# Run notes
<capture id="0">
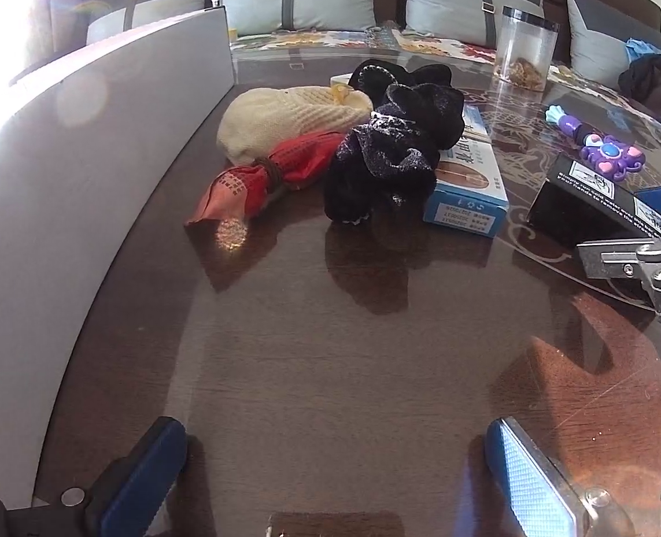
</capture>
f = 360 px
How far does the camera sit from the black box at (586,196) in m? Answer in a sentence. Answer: The black box at (586,196) appears at a camera distance of 0.153 m.
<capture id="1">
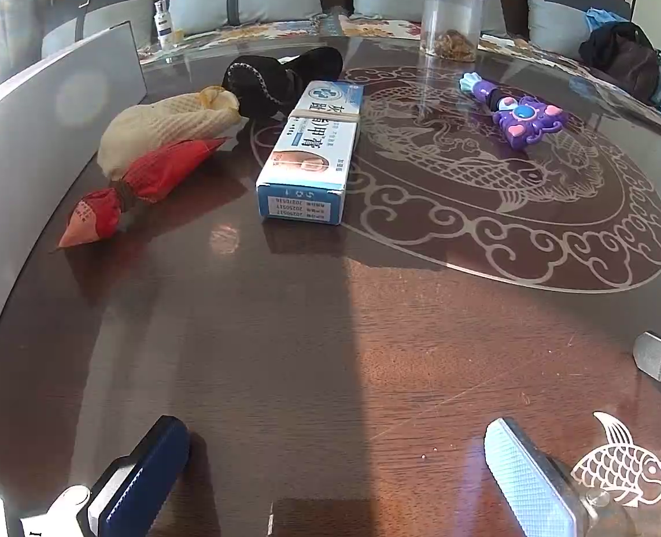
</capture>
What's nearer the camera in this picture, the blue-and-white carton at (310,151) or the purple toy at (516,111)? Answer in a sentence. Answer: Of the two, the blue-and-white carton at (310,151) and the purple toy at (516,111), the one nearest the camera is the blue-and-white carton.
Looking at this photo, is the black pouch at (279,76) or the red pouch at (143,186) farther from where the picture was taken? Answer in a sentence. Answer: From the camera's viewpoint, the farther of the black pouch at (279,76) and the red pouch at (143,186) is the black pouch.
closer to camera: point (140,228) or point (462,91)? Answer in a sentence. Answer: Comparing how far point (140,228) and point (462,91) are from the camera, the nearer is point (140,228).
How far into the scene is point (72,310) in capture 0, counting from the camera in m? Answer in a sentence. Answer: Looking through the camera, point (72,310) in capture 0 is about 0.131 m away.
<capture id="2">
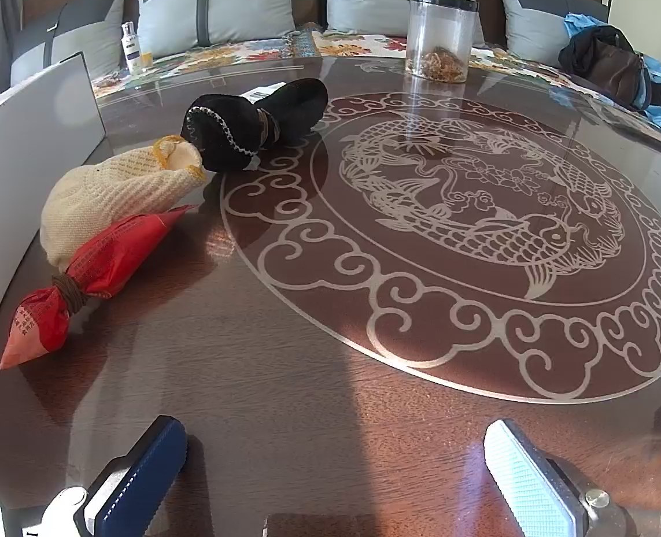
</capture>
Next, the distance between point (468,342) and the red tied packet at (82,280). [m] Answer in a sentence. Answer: The red tied packet at (82,280) lies at a distance from point (468,342) of about 0.168 m.
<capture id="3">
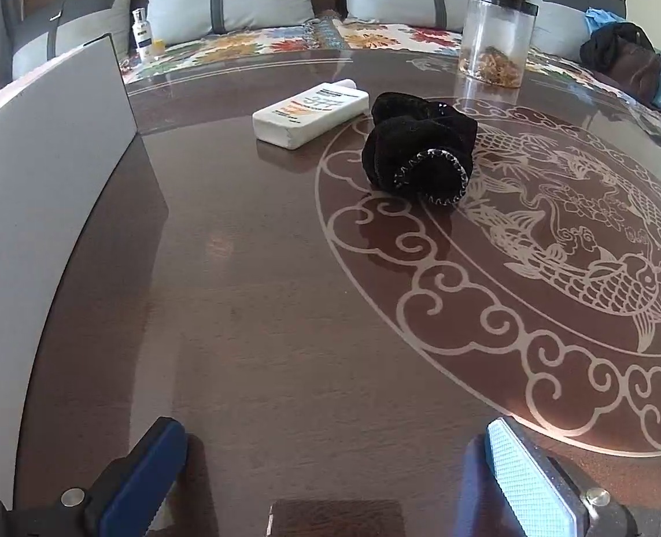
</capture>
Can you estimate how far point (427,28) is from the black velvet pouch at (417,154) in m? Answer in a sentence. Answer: From the black velvet pouch at (417,154) to point (427,28) it is 1.098 m.
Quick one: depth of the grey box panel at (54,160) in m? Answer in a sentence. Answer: The camera sees the grey box panel at (54,160) at a depth of 0.152 m.
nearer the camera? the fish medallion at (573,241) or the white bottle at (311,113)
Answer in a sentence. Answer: From the camera's viewpoint, the closer of the fish medallion at (573,241) and the white bottle at (311,113) is the fish medallion.
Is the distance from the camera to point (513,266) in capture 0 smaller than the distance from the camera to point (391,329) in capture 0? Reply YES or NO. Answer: NO
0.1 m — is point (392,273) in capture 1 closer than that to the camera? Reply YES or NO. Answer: NO
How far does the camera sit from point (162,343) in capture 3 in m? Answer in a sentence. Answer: Judging by eye, point (162,343) in capture 3 is 0.132 m from the camera.
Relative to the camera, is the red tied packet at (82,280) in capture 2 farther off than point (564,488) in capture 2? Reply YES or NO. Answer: YES
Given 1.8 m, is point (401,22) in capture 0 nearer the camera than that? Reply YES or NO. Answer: YES
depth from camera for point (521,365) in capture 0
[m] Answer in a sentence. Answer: The distance from the camera to point (521,365) in capture 0 is 0.125 m.
